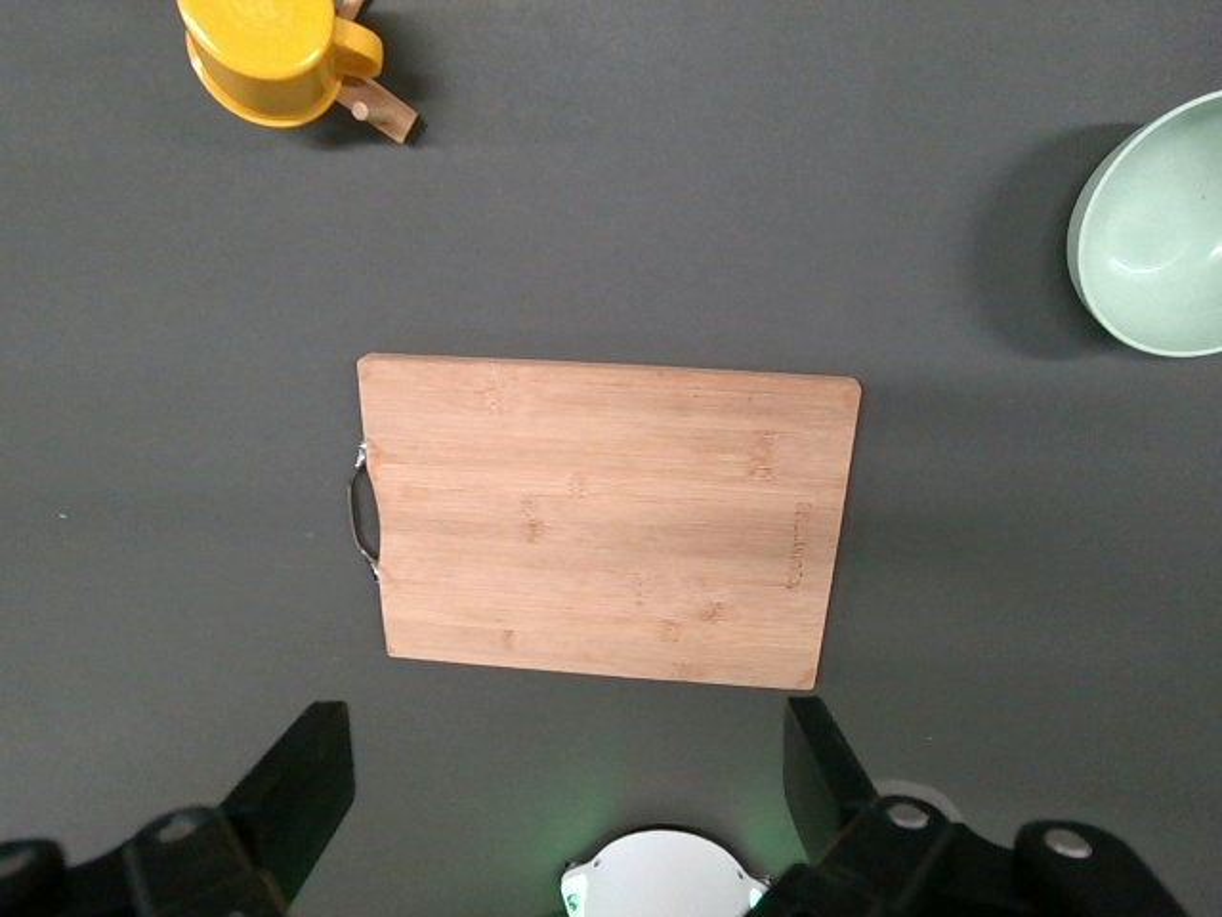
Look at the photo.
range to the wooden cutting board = 52.0 cm
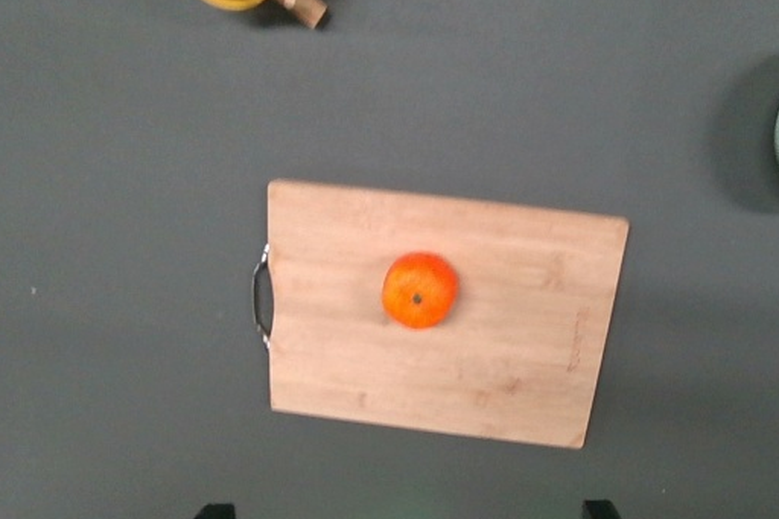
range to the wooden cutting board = 58.6 cm
